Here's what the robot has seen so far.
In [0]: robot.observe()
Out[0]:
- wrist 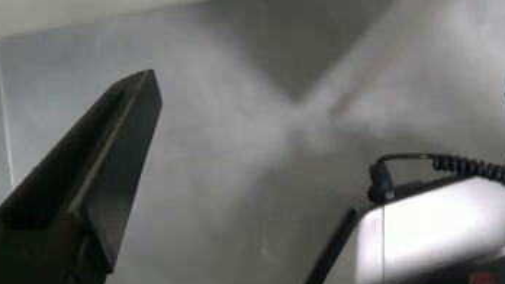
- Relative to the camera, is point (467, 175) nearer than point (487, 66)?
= Yes
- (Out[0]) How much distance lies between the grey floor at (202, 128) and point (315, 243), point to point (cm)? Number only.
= 25.7
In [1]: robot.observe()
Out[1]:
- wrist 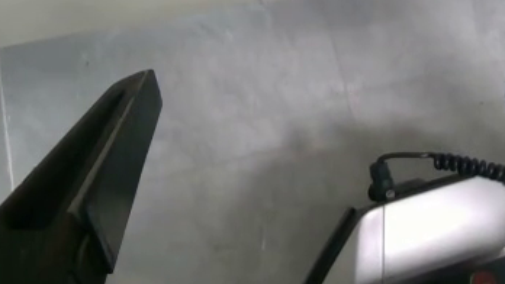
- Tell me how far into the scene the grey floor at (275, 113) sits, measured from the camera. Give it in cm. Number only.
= 77.2
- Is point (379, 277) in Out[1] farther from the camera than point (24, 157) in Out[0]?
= No
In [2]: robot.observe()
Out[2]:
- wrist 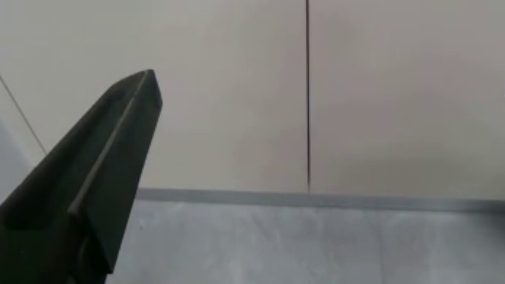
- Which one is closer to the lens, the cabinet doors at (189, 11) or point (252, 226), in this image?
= cabinet doors at (189, 11)
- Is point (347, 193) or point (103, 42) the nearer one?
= point (103, 42)
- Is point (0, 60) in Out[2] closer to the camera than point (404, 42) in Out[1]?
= Yes
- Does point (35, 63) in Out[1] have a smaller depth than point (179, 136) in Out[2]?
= No
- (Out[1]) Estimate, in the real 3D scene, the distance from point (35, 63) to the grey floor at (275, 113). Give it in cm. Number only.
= 38.4
